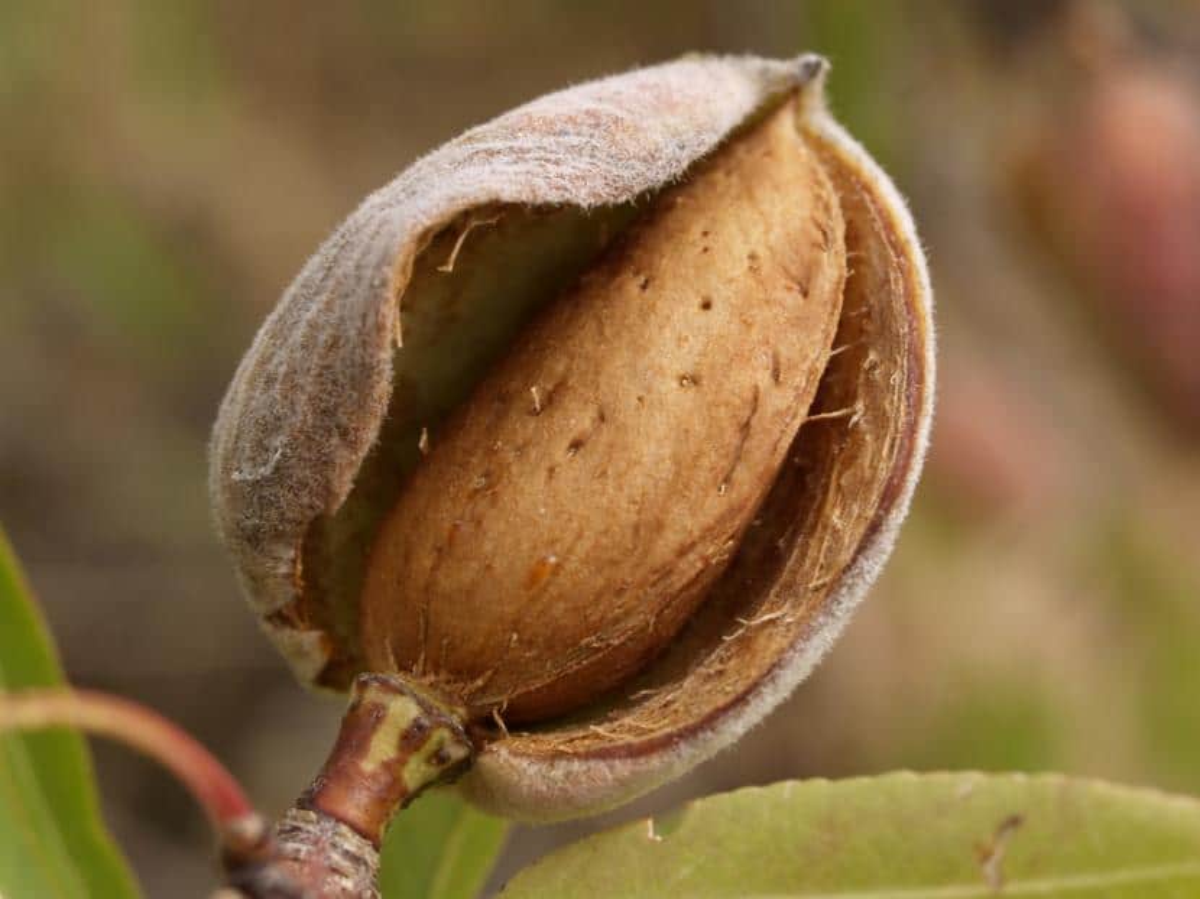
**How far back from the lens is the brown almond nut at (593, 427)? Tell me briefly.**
Close to 10.1 centimetres.

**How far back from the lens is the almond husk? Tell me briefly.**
Close to 10.7 centimetres.

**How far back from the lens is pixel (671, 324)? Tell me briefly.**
Close to 10.3 centimetres.

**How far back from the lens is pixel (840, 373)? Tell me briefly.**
Close to 10.7 centimetres.

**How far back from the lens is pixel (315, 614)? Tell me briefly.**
Close to 10.7 centimetres.

